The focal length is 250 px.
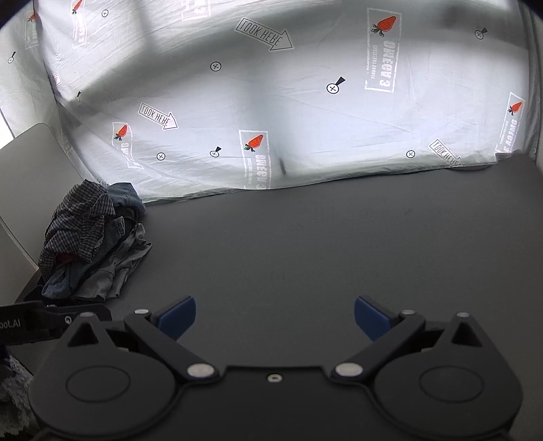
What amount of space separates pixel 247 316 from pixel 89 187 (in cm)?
56.0

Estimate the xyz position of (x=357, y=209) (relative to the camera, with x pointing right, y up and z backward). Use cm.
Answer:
(19.9, 6.3, -61.0)

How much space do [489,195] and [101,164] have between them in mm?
1333

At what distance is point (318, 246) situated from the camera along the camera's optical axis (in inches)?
21.51

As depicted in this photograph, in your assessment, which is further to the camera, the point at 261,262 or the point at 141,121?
the point at 141,121

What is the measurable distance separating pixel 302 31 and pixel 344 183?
43.7cm

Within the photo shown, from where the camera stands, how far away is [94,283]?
1.828 ft

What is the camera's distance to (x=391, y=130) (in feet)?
2.009

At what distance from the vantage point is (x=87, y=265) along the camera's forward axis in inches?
21.68

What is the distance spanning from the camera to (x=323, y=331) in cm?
39.6

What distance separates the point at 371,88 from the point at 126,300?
0.829 m

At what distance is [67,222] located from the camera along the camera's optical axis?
531 millimetres

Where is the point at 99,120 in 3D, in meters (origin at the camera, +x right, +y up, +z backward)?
(-0.643, 0.414, -0.678)

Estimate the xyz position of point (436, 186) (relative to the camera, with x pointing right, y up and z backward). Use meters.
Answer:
(0.447, 0.136, -0.598)

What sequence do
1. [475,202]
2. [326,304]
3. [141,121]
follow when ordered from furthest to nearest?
1. [141,121]
2. [475,202]
3. [326,304]

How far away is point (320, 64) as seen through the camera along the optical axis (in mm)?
503

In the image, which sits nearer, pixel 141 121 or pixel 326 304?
pixel 326 304

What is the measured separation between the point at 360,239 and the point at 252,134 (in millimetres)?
411

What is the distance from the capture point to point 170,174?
0.814m

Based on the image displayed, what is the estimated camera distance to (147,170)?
811 mm

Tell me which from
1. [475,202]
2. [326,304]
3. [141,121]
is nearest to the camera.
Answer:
[326,304]

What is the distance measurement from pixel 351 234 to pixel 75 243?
73.3 cm
